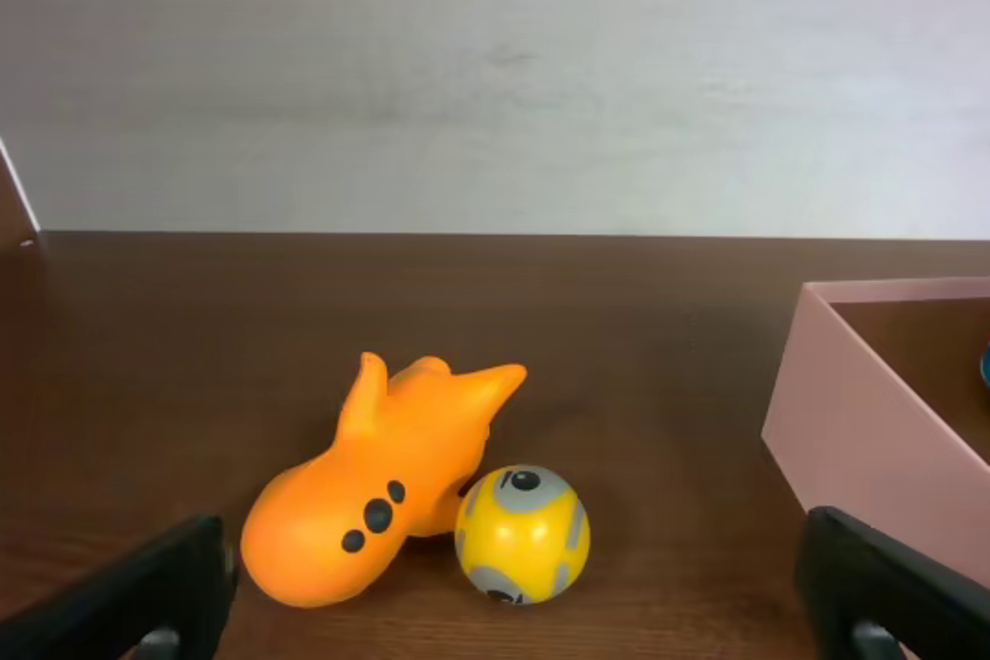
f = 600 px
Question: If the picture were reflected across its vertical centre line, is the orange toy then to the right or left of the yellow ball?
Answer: right

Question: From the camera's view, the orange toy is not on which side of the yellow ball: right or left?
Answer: right

